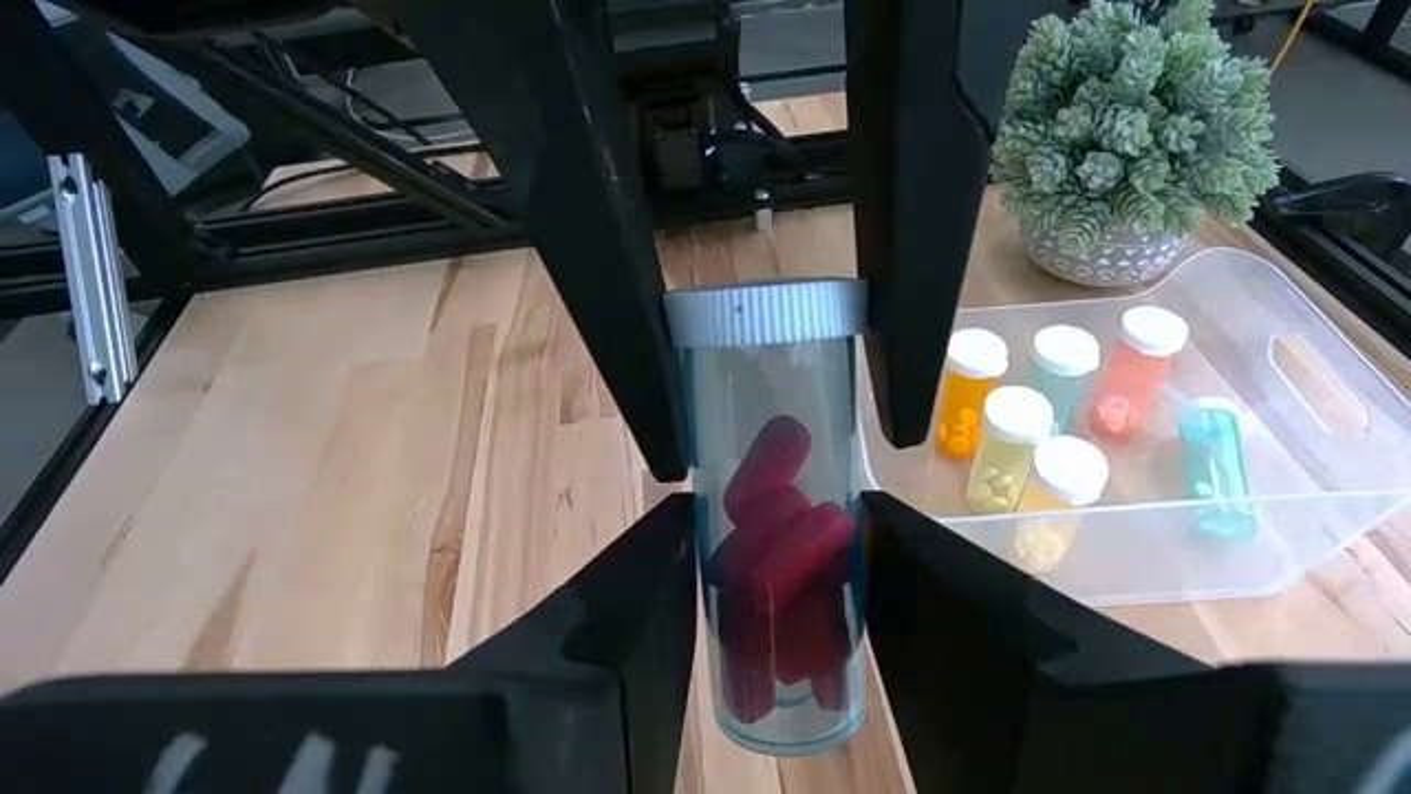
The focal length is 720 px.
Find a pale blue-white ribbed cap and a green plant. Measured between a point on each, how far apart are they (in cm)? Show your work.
Pale blue-white ribbed cap: pixel (772, 312), depth: about 8.3 cm
Green plant: pixel (1134, 142), depth: about 33.8 cm
Difference in the image plane: about 22.1 cm
Depth difference = 33.8 - 8.3 = 25.5 cm
Straight-line distance = sqrt(difference in the image plane^2 + depth difference^2) = sqrt(22.1^2 + 25.5^2) = 33.7 cm
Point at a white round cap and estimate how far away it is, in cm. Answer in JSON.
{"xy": [1070, 462], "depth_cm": 26.5}
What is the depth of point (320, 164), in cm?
62.6
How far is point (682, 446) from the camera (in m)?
0.10
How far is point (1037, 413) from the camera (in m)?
0.28
